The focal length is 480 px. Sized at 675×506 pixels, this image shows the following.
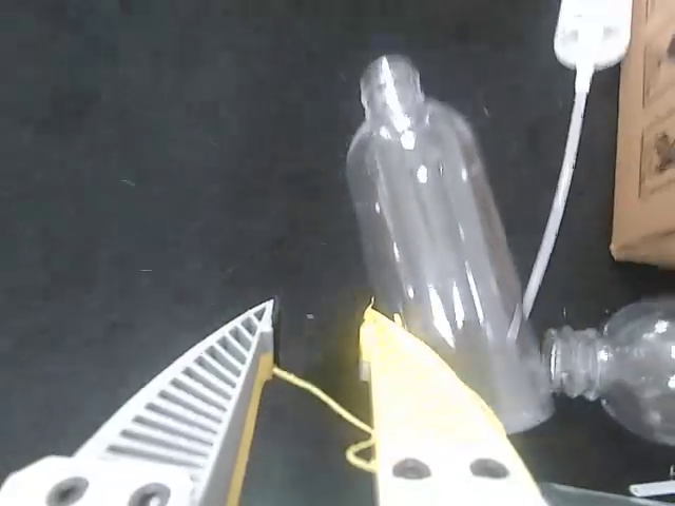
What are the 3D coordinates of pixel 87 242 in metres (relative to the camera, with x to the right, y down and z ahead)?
(-0.085, -0.001, 0.171)

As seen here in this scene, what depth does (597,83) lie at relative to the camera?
17.7 centimetres

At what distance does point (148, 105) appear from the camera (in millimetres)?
181

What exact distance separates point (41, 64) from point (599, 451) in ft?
0.79

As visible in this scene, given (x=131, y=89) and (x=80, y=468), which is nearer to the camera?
(x=80, y=468)

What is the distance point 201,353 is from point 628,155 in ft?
0.49

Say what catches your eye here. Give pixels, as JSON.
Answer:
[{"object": "open-necked bottle", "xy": [443, 242]}]

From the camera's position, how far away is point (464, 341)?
138 millimetres

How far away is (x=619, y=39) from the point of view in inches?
6.82

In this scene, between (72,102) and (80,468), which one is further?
(72,102)

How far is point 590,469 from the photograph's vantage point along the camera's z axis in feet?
0.49

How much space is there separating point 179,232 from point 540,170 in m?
0.13

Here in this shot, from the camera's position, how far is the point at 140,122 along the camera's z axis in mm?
180

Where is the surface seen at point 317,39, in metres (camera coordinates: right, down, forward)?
(-0.003, -0.079, 0.184)

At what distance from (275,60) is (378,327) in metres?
0.12

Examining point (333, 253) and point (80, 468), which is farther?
point (333, 253)

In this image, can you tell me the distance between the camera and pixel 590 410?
0.503 ft

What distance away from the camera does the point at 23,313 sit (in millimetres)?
167
